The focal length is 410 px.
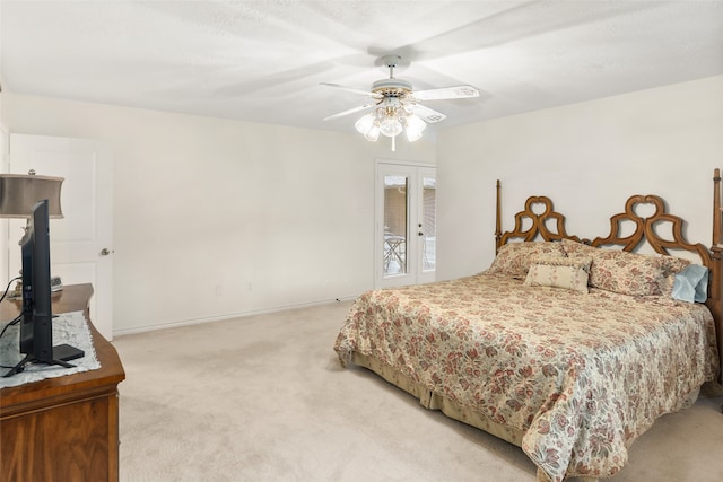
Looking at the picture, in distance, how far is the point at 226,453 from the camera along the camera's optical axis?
2174 mm

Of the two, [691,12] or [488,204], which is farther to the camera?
[488,204]

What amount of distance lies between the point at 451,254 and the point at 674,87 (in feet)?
9.07

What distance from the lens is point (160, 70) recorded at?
3029 millimetres

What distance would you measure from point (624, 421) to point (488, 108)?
124 inches

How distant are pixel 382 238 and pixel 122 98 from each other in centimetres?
361

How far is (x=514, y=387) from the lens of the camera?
210cm

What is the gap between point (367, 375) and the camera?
3.23m

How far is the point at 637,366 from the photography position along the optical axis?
2.14m

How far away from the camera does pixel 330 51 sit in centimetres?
263

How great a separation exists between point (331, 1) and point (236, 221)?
3.21 metres

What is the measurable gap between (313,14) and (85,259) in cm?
309

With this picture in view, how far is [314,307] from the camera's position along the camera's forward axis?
5.33m

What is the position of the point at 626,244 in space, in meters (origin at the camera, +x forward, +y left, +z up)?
(3.58, -2.30, -0.03)

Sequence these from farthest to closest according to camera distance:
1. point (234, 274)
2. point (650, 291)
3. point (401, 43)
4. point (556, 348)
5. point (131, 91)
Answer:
point (234, 274) > point (131, 91) > point (650, 291) > point (401, 43) > point (556, 348)

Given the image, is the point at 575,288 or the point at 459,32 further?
the point at 575,288

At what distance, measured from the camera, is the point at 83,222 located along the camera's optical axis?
3752 mm

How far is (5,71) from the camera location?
10.0 feet

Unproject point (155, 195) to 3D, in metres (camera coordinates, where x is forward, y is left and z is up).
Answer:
(4.28, 2.15, 0.47)

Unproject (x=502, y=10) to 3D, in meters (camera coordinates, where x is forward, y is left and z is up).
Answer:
(2.11, -0.72, 1.18)

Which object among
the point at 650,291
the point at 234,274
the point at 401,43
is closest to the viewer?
the point at 401,43

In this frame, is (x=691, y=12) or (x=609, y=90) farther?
(x=609, y=90)

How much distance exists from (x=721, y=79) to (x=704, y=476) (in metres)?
2.81
